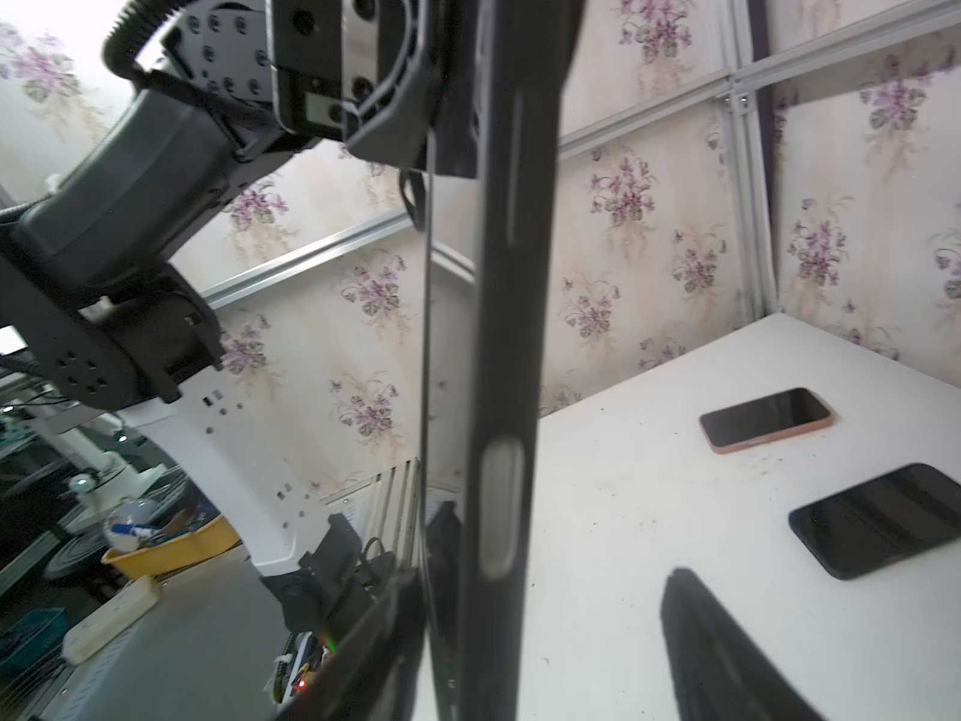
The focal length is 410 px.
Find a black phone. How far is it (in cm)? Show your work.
Pixel: (907, 512)
Endpoints: (876, 478), (906, 557)
Size in the image = sqrt((906 - 876)**2 + (557 - 478)**2) = 85 px
Real size ~ 7.6 cm
Depth = focal length * real size / size in the image = 410 * 7.6 / 85 = 36.7 cm
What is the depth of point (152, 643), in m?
0.603
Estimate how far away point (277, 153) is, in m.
0.241
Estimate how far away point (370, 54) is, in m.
0.128
